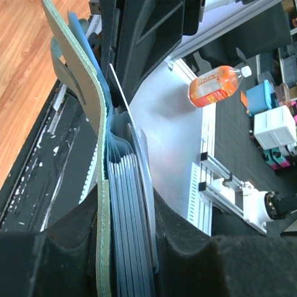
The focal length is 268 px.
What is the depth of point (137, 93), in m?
0.72
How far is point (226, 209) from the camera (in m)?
0.90
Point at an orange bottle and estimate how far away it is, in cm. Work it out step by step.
Location: (213, 86)
Opposite edges: (189, 98), (250, 69)
Size in pixels = √((250 − 189)² + (98 − 69)²) = 68 px
Physical size ≈ 20.6 cm
Distance from the camera = focal length × physical size ÷ size in pixels = 268 × 20.6 ÷ 68 = 81.2 cm
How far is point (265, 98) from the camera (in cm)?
398.7
